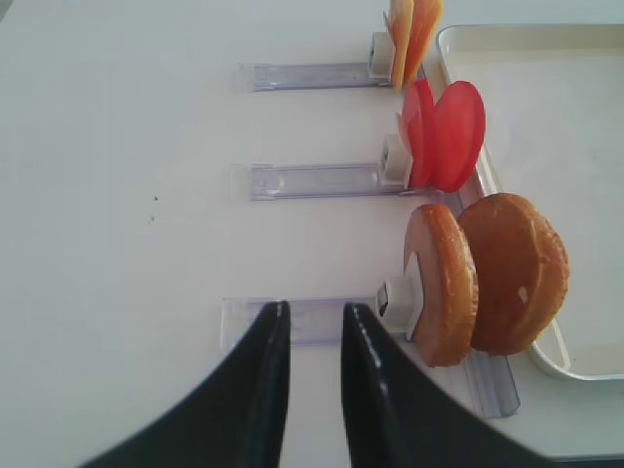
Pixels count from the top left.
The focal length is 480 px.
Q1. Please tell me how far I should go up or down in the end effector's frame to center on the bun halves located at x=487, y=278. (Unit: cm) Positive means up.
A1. -7.1

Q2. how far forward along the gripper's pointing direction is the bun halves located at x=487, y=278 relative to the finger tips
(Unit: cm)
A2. 14.9

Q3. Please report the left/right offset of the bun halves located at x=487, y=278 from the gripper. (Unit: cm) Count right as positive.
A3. +10.5

